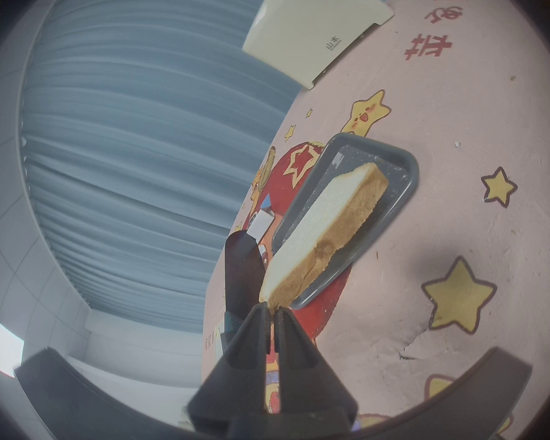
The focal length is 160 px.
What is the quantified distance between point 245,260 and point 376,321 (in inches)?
6.82

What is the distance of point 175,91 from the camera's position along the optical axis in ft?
1.943

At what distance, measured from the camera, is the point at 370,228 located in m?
0.099

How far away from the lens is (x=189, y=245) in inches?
47.52

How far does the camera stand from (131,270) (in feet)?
4.234

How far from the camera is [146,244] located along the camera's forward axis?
112.9 cm

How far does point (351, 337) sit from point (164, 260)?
161.4 cm

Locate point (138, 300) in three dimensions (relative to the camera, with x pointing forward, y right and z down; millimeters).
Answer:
(1687, -1906, 1118)

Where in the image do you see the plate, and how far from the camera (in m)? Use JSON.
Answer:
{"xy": [398, 170], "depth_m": 0.087}

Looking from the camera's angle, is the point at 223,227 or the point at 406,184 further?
the point at 223,227

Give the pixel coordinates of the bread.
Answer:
(326, 224)

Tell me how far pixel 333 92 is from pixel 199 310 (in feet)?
8.608

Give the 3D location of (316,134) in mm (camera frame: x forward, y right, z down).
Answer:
(211, 59, -122)

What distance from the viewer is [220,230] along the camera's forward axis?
115.2 centimetres

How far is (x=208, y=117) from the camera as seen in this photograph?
71.1 cm

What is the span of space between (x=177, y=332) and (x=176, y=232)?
115.81 inches

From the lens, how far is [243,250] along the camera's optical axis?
23.2cm

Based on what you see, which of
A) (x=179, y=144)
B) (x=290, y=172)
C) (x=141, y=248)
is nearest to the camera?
(x=290, y=172)

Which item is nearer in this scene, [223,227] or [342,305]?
[342,305]
